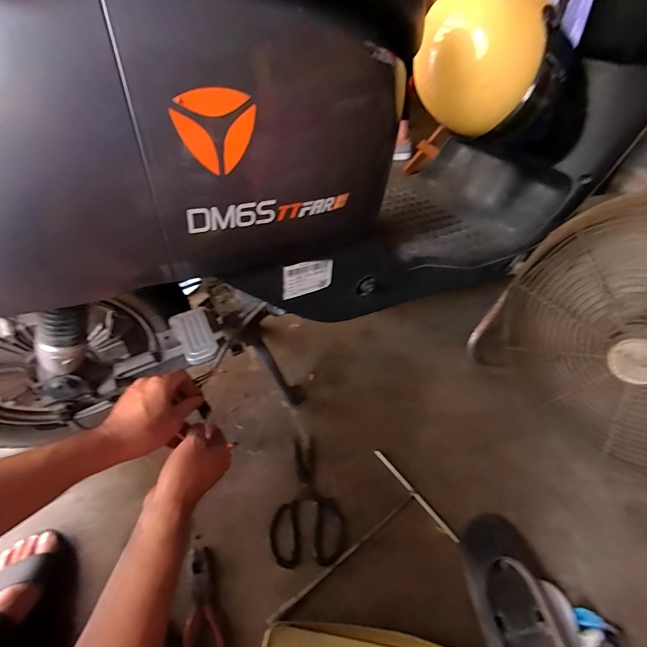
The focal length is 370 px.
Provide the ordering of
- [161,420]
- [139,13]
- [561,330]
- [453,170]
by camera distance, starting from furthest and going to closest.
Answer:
[453,170]
[561,330]
[161,420]
[139,13]

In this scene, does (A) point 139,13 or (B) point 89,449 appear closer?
(A) point 139,13

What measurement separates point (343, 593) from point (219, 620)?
0.613 feet

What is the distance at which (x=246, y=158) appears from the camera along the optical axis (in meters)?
0.565

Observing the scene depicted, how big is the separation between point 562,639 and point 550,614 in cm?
2.8

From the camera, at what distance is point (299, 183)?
0.595 m

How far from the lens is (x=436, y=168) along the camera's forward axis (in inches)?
38.12

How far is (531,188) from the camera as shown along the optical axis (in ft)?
2.626

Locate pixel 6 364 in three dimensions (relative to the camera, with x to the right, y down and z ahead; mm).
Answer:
(-436, 56, 512)

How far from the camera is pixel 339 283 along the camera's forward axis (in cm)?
61.4

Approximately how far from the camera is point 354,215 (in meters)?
0.522

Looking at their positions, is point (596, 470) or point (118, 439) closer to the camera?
point (118, 439)

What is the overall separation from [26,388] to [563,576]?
0.874 meters

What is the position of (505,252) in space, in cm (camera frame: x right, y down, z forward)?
(36.2, -14.2, 74.0)

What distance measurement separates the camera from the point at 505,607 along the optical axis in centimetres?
53.7

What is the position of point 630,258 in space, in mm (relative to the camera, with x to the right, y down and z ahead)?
(432, -92, 524)

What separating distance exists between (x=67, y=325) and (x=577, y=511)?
86.5 cm

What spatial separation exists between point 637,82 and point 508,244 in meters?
0.334

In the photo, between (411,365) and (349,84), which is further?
(411,365)

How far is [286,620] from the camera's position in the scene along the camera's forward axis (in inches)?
21.42

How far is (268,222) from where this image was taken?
426 mm

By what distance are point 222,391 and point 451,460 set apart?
49.0cm

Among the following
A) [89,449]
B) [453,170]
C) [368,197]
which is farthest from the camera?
[453,170]
